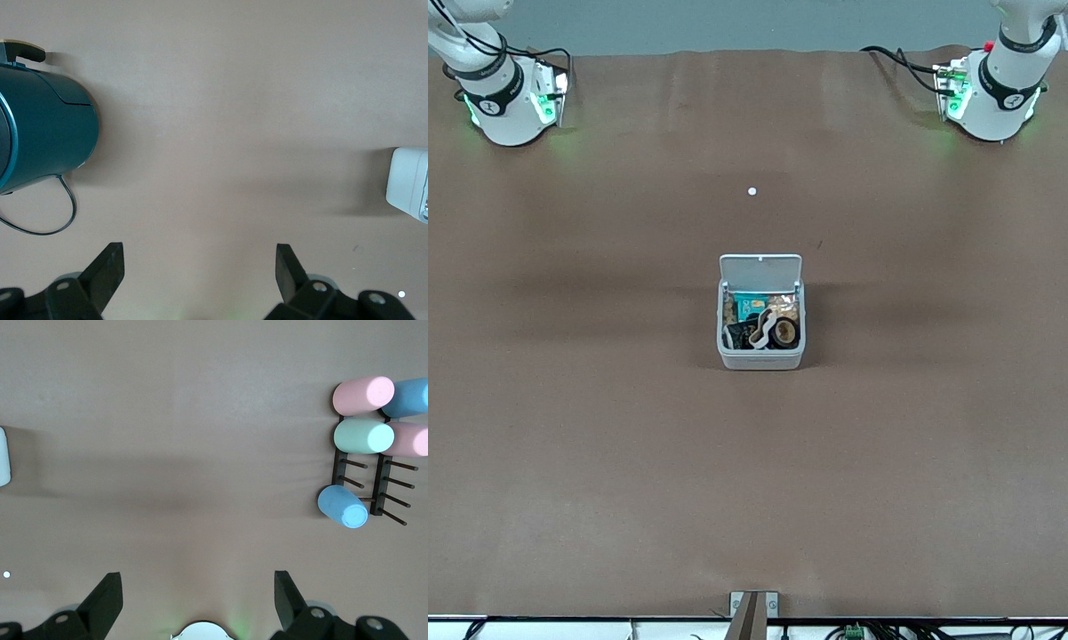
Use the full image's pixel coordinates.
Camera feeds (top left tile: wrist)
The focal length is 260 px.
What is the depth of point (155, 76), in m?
0.58
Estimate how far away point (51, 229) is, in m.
0.65
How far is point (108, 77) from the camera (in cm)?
58.5
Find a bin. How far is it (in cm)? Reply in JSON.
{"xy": [408, 183], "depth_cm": 54.6}
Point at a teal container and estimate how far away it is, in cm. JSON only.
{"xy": [43, 130], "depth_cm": 40.8}
